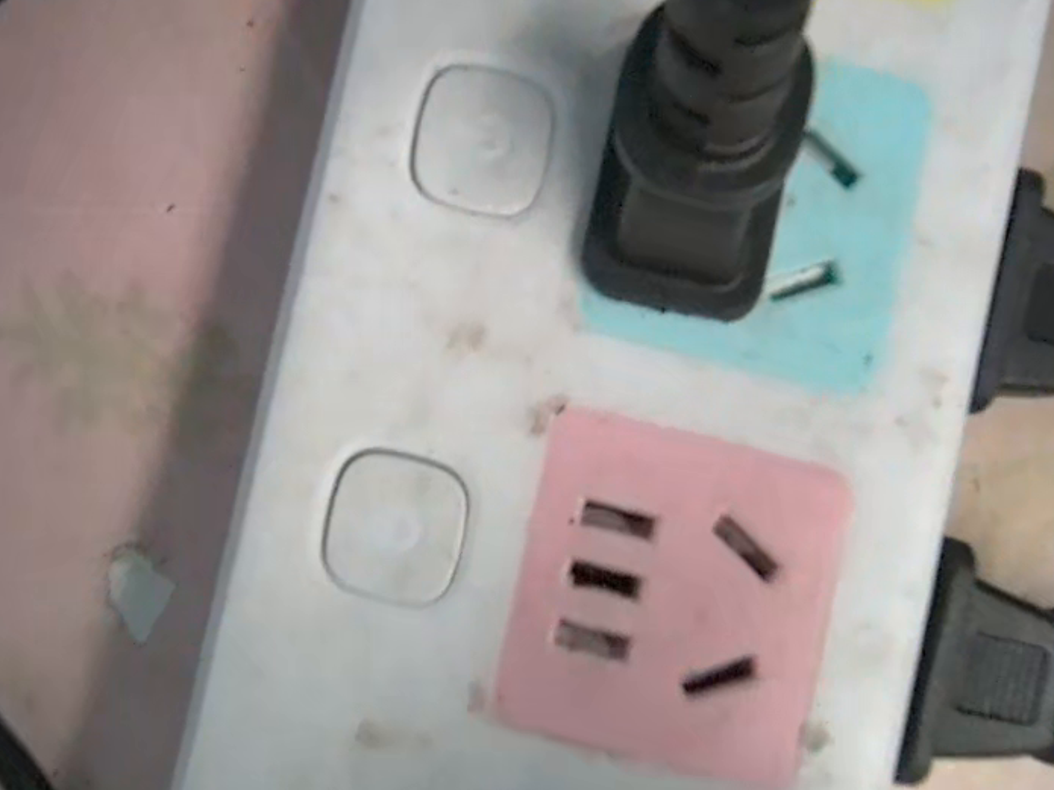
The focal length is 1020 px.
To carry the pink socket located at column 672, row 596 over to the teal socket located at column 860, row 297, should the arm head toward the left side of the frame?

No

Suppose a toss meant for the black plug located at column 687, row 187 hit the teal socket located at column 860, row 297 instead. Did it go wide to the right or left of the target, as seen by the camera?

Right

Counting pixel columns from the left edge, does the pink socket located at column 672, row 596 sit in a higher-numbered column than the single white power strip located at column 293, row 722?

Yes

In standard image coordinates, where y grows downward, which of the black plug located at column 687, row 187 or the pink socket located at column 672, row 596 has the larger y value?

The pink socket

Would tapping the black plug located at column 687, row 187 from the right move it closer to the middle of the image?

Yes

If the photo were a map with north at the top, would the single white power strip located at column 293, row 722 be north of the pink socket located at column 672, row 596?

No

